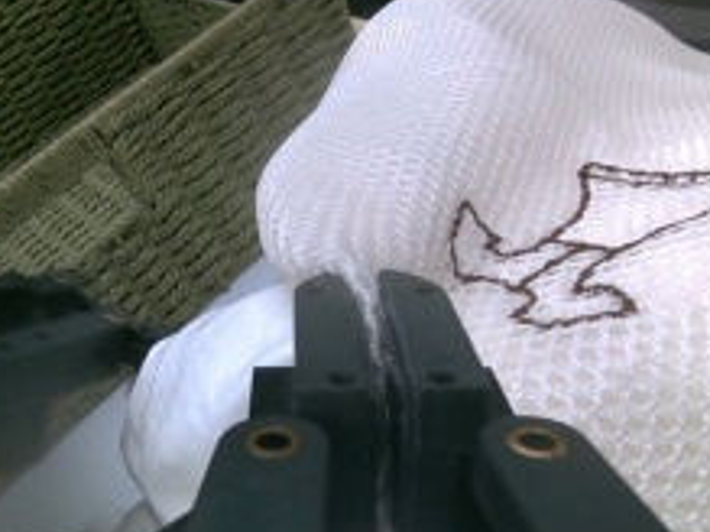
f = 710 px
1. How far is it from the spot at <196, 254> over to the basket at <105, 128>?
A. 14 cm
B. 5 cm
C. 8 cm
C
